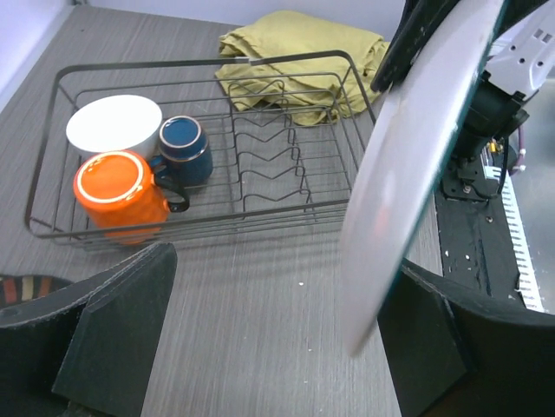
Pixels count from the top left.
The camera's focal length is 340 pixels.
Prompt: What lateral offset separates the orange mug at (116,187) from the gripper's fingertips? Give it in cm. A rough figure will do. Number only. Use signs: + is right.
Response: -17

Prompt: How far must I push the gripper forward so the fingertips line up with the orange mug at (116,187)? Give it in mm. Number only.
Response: 173

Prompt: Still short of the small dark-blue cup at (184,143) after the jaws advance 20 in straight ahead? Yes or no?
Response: no

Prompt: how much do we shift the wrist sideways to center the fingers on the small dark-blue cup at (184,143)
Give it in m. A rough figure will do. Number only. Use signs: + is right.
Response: -0.11

